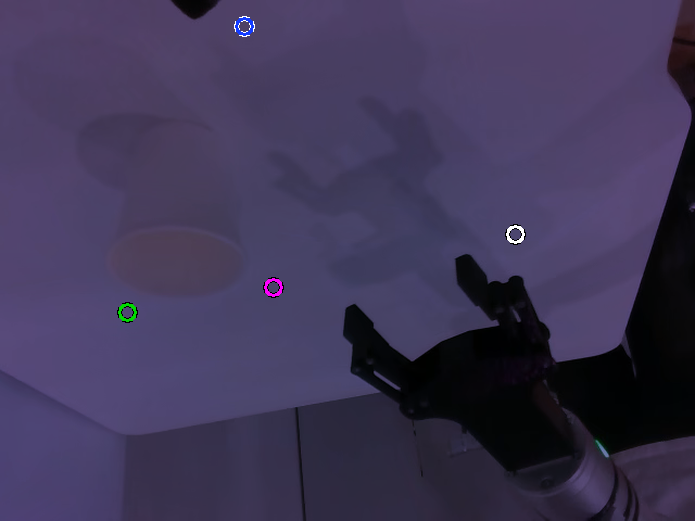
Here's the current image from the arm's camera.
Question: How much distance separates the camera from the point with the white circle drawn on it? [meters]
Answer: roughly 0.511 metres

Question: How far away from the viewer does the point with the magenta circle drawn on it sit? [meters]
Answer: roughly 0.547 metres

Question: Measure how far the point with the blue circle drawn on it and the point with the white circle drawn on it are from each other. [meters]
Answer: roughly 0.274 metres

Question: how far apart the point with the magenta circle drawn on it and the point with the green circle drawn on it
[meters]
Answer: roughly 0.131 metres

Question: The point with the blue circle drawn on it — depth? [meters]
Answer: roughly 0.332 metres

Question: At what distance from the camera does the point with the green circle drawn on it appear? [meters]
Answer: roughly 0.568 metres

